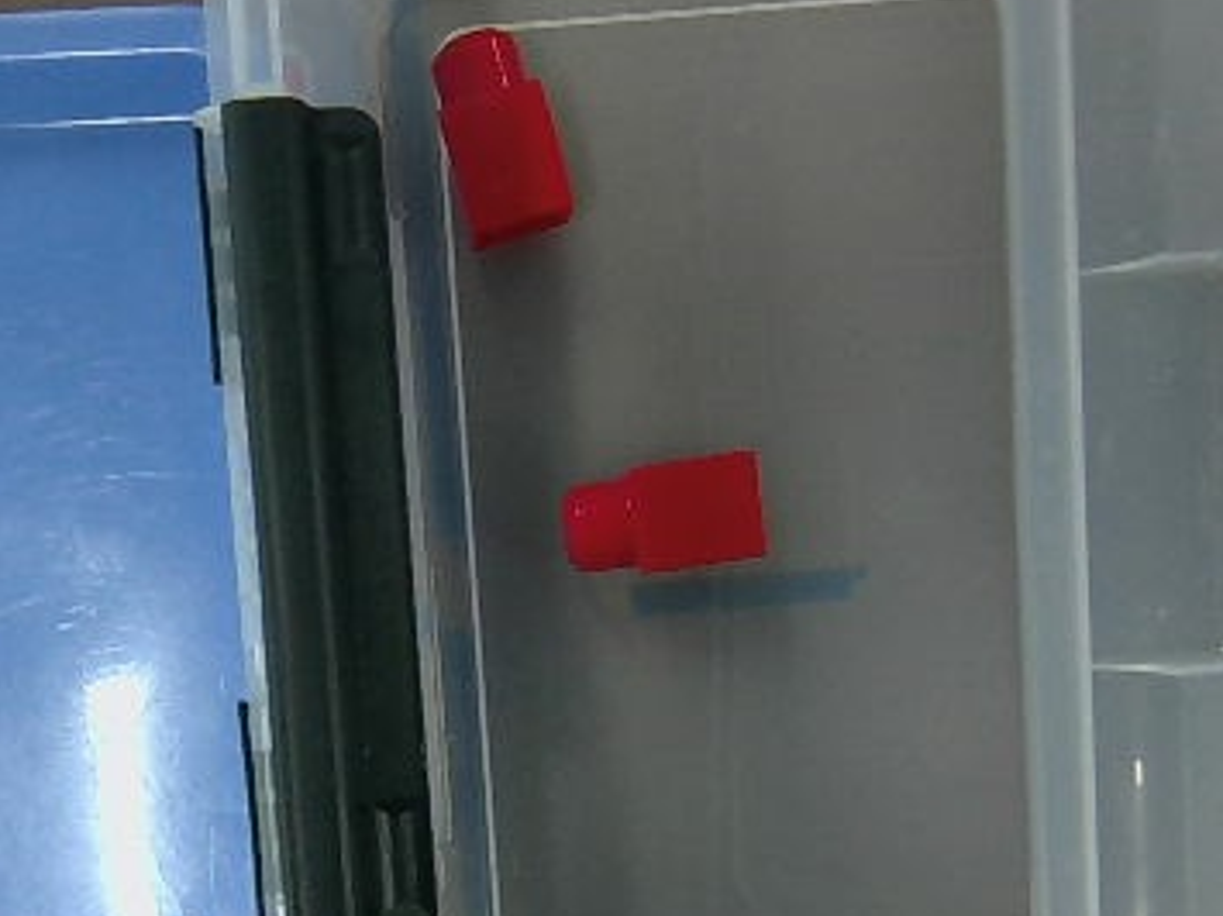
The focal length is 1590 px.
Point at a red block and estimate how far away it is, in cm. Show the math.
Location: (673, 514)
Edges: (567, 531), (758, 503)
Size in the image = sqrt((758 - 567)^2 + (531 - 503)^2) = 193 px
Real size ≈ 5.6 cm
Depth = focal length * real size / size in the image = 1590 * 5.6 / 193 = 46.1 cm
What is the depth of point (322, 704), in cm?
33.4
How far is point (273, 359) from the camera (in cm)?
32.9
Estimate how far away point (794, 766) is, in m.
0.51
